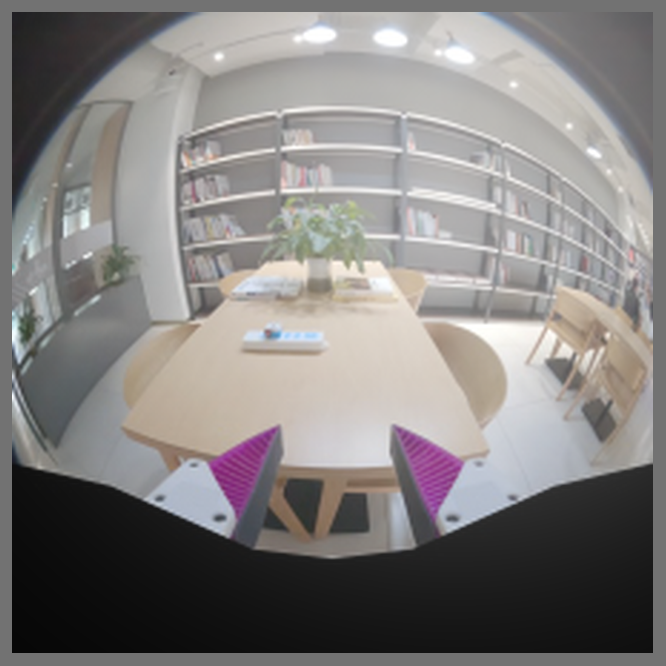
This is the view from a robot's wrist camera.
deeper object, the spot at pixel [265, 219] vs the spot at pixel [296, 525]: spot at pixel [265, 219]
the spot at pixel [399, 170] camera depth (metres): 1.80
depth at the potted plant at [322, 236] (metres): 0.77
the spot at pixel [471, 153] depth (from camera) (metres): 1.76
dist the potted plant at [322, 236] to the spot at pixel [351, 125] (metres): 1.92
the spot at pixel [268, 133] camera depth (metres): 1.79
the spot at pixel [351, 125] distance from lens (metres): 1.74
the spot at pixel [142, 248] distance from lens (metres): 1.96
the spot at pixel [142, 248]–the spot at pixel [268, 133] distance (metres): 1.76
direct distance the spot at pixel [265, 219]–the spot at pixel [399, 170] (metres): 1.36
